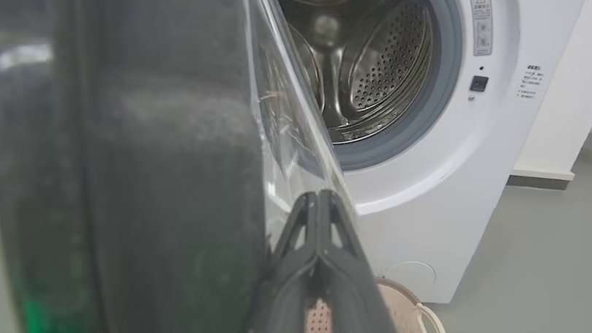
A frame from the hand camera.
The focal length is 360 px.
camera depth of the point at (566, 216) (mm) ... 1058
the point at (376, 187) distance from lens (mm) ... 607
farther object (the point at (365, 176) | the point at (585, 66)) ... point at (585, 66)
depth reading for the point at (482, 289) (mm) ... 782
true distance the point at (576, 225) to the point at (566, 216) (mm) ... 44
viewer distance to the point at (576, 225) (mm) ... 1020
